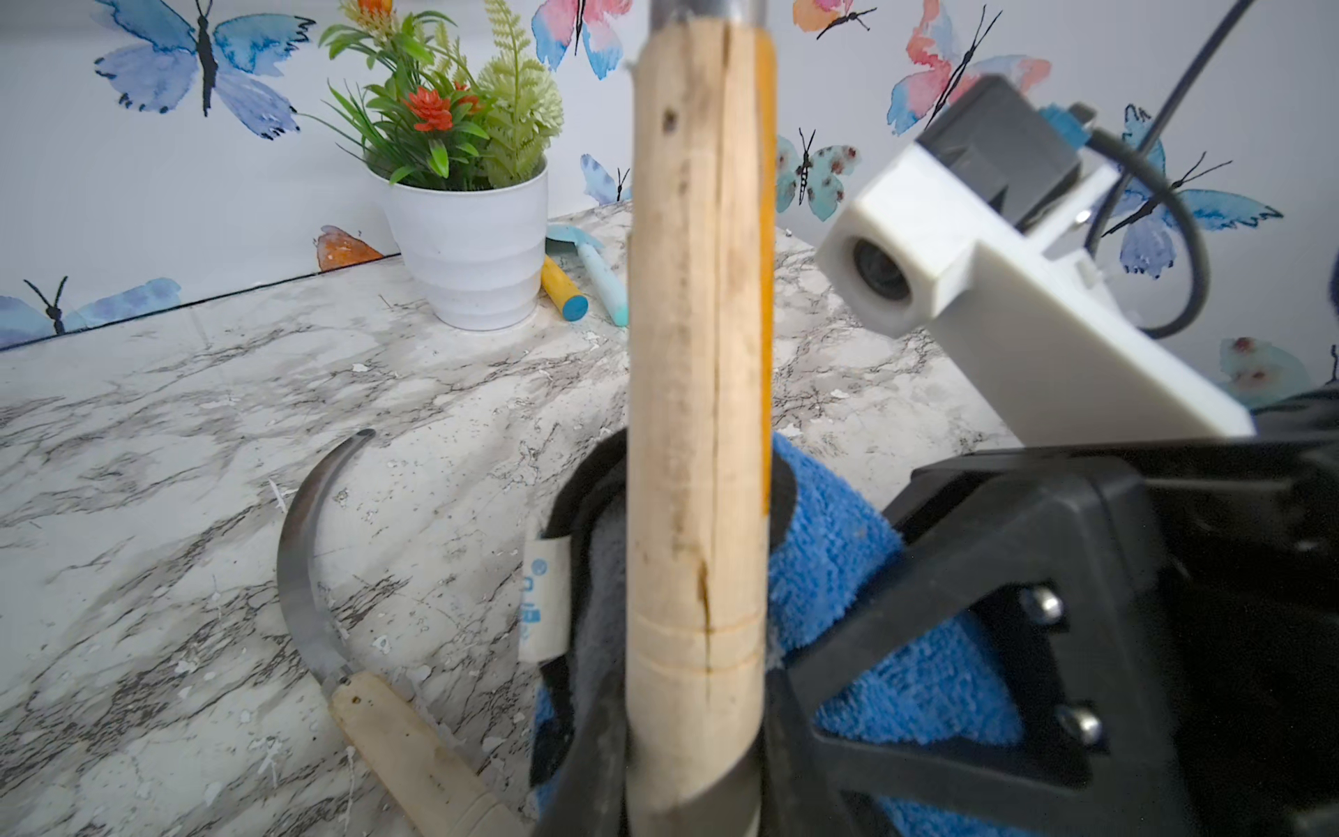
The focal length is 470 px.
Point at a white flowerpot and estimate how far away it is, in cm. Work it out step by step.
Location: (467, 236)
Opposite edges: (405, 261), (544, 243)
Apparent size = √((544 - 405)² + (261 - 243)²) = 140 px
Physical size ≈ 10.4 cm
Depth = focal length × physical size / apparent size = 470 × 10.4 / 140 = 34.9 cm
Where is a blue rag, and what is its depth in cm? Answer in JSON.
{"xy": [936, 692], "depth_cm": 9.1}
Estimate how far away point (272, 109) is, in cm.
38.8
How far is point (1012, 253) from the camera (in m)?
0.090
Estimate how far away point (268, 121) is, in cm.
39.1
